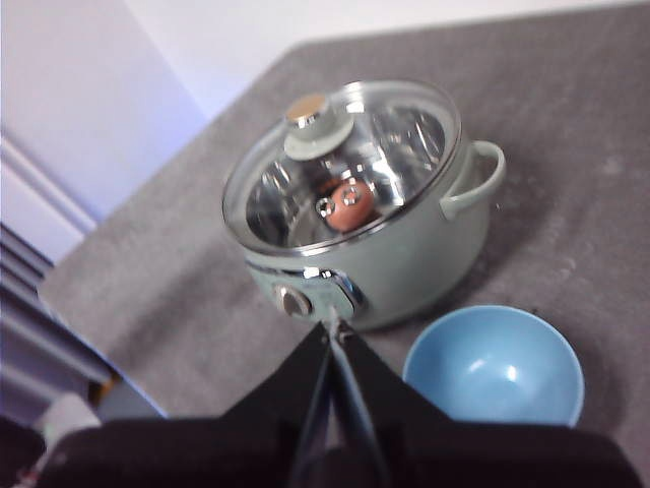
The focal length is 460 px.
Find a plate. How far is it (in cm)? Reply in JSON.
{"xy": [495, 367], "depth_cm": 36.2}
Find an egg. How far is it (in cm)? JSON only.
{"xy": [347, 206], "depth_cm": 46.4}
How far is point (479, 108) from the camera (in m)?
0.61
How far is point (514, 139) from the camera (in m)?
0.55
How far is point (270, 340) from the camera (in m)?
0.50
